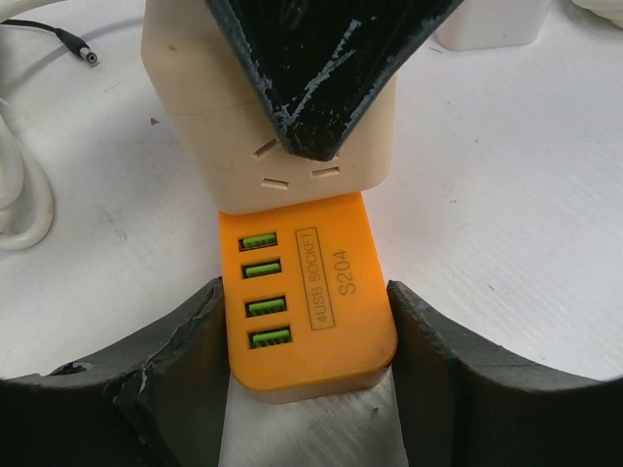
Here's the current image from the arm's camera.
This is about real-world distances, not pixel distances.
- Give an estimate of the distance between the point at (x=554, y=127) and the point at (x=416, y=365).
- Approximately 138 millimetres.
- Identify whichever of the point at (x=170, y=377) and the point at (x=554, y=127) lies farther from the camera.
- My answer is the point at (x=554, y=127).
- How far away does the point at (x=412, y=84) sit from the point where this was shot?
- 205 millimetres, roughly.
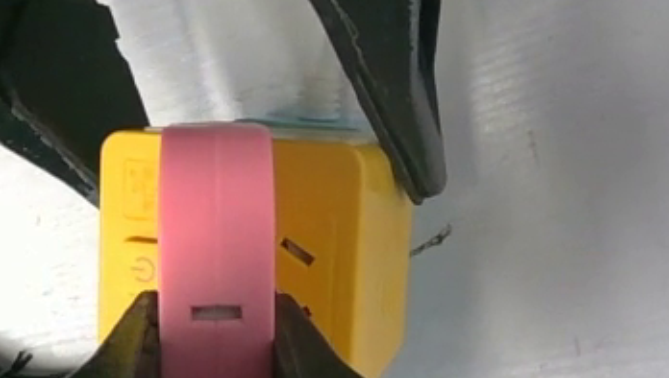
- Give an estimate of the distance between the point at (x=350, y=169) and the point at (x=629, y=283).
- Approximately 116 millimetres.
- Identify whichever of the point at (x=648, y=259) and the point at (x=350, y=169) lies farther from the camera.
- My answer is the point at (x=648, y=259).
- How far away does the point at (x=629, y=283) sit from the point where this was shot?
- 239 millimetres, roughly.
